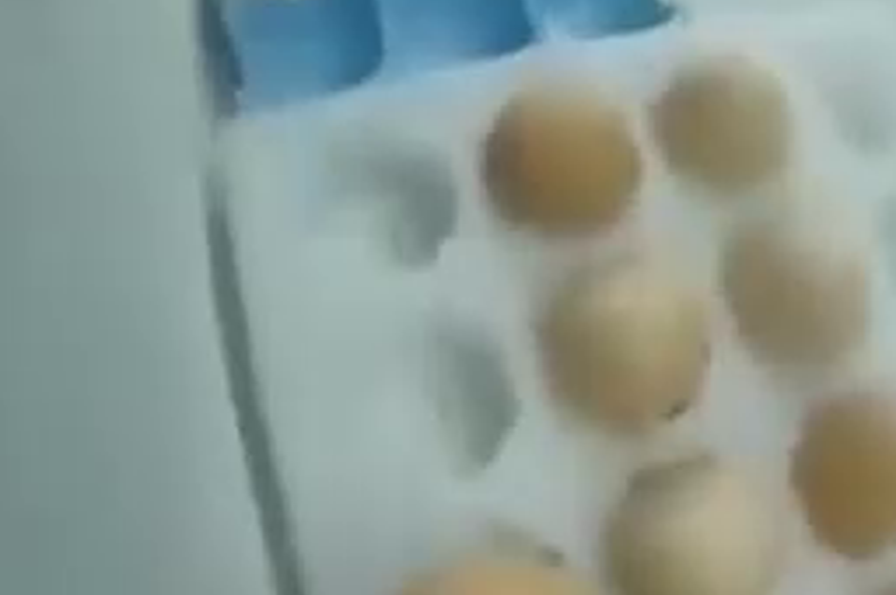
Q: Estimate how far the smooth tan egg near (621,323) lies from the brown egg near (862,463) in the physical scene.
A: 72 mm
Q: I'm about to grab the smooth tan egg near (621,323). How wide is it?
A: 40 mm
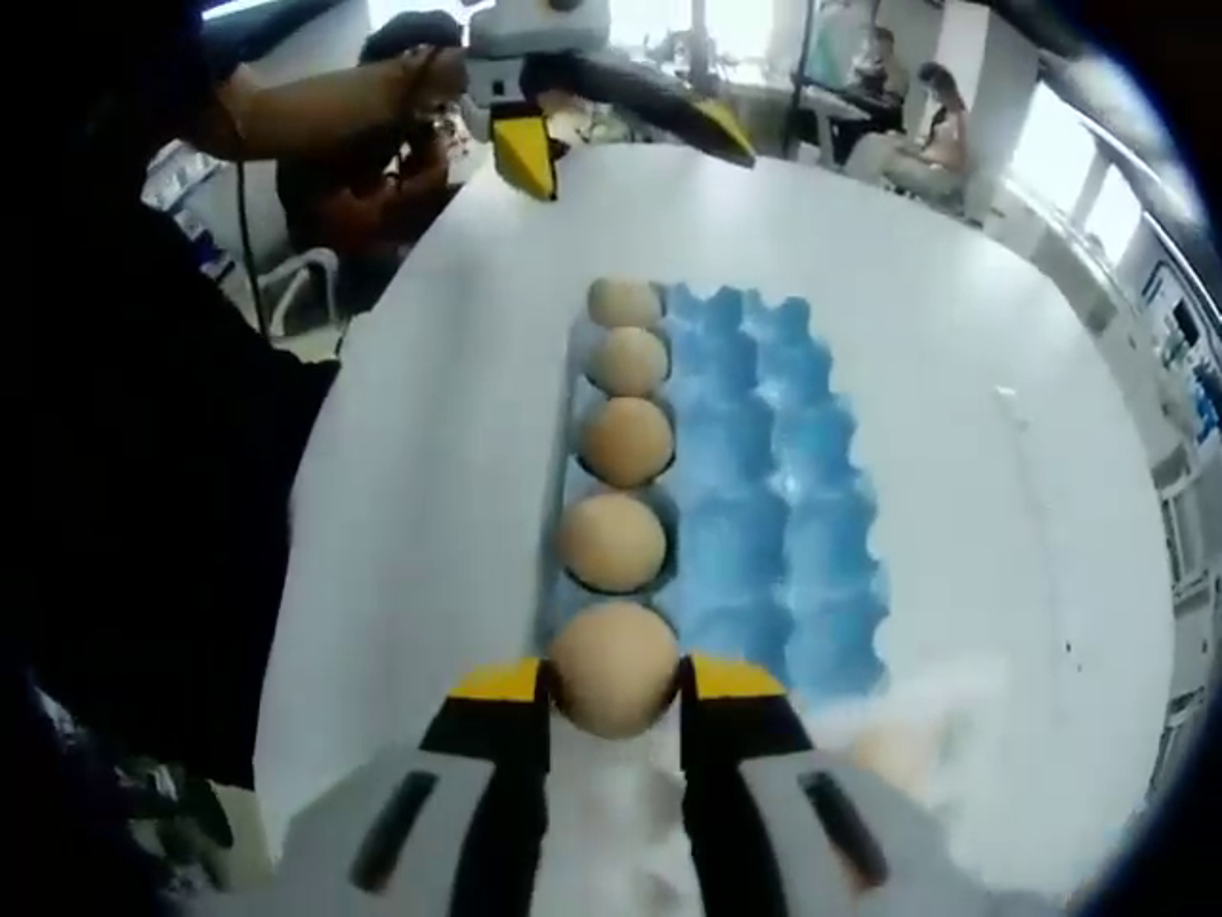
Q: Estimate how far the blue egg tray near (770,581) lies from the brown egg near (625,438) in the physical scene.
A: 84 mm
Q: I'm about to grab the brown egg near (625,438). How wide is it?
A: 37 mm
